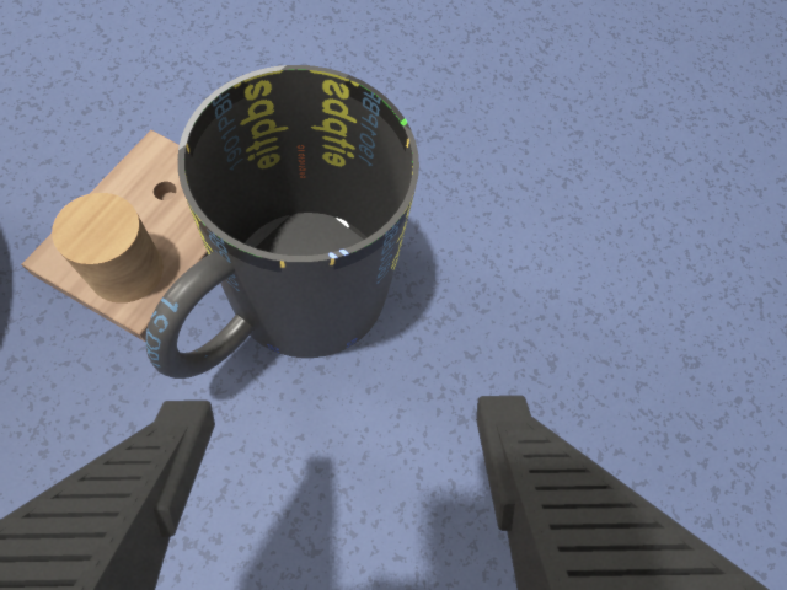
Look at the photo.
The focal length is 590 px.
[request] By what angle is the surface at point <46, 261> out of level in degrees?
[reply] 0 degrees.
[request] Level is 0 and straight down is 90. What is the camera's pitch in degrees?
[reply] 66 degrees.
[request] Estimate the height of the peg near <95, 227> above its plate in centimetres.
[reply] 4 cm.
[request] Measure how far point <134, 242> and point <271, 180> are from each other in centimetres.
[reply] 6 cm.
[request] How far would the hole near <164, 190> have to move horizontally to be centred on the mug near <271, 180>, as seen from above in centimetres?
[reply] 8 cm.
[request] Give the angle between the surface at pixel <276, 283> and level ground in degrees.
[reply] 90 degrees.
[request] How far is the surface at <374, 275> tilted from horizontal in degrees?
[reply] 90 degrees.
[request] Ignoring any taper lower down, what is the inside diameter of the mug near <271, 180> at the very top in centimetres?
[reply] 7 cm.
